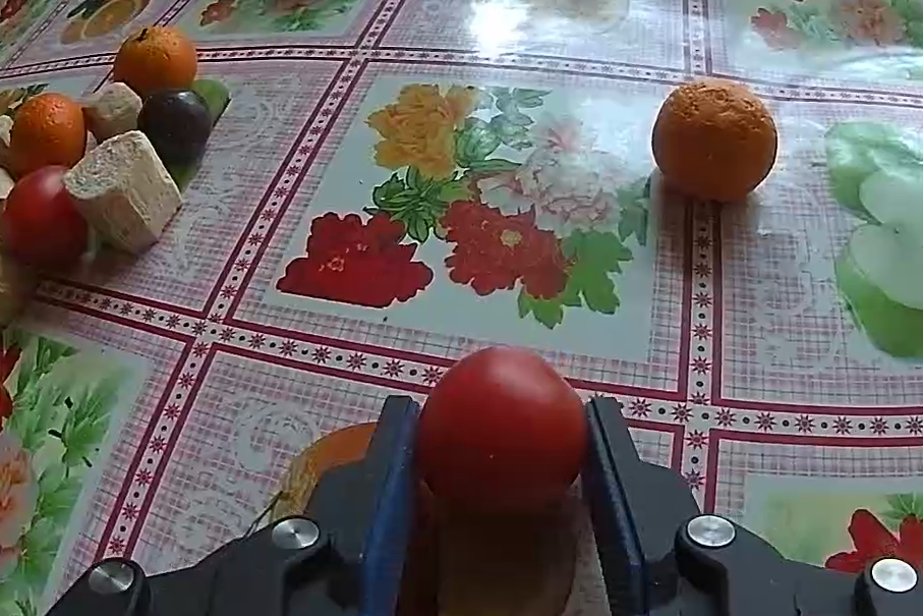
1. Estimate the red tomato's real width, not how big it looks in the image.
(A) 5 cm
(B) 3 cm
B
